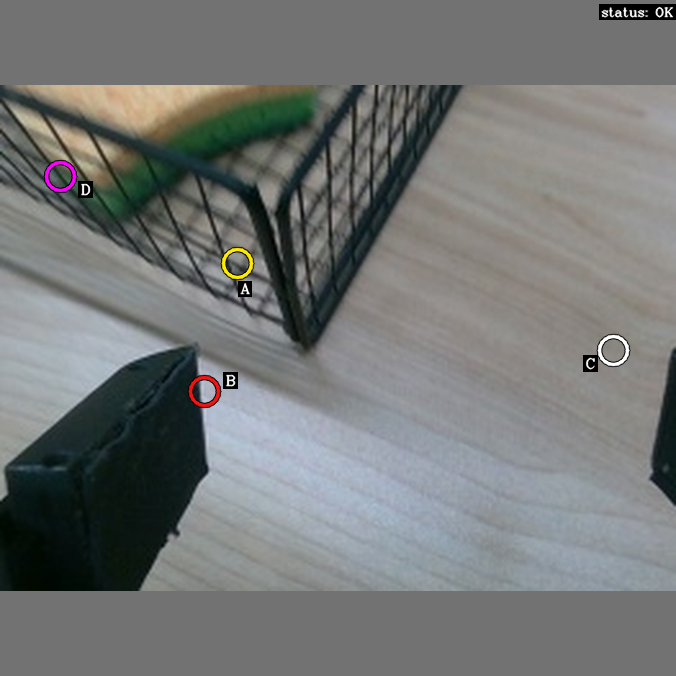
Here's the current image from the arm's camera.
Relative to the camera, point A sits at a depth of 19.4 centimetres.
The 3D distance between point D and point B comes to 9.2 centimetres.
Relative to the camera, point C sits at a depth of 17.4 centimetres.
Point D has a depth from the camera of 19.7 centimetres.
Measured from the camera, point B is 17.7 centimetres away.
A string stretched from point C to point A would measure 12.8 centimetres.
